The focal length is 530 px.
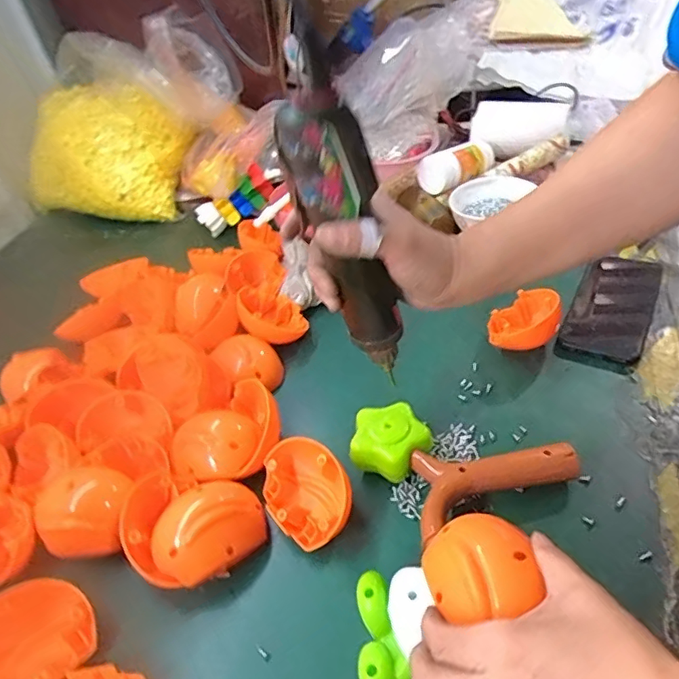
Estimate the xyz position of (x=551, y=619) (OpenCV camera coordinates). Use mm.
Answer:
(105, 139, 264)

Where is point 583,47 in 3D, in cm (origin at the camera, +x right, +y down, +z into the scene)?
(43.5, -52.1, 95.2)

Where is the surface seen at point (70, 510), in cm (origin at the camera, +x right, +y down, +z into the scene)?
(-21.3, 13.5, 42.2)

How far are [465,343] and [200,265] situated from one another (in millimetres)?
355

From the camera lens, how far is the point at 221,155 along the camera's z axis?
0.766 metres

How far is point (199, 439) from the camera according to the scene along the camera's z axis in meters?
0.469

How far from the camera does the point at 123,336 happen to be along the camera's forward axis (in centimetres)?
60.4

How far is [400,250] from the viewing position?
0.329m

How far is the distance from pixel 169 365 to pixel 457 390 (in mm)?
277

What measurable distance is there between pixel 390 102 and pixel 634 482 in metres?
0.549

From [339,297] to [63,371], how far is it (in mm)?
341

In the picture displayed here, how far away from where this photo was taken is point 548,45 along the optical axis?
3.168 ft

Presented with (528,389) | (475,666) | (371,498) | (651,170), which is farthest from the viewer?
(528,389)

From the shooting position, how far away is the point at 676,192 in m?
0.341

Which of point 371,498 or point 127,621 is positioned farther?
point 371,498

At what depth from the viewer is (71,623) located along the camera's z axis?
1.228 feet

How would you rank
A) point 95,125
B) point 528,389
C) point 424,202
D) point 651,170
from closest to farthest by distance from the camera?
1. point 651,170
2. point 528,389
3. point 424,202
4. point 95,125

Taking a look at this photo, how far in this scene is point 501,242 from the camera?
0.349 m

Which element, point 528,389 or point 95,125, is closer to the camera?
point 528,389

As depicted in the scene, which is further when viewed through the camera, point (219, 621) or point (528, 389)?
point (528, 389)

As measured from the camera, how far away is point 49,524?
416 millimetres

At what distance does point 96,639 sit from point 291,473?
0.180 metres

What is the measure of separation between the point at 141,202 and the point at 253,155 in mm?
193
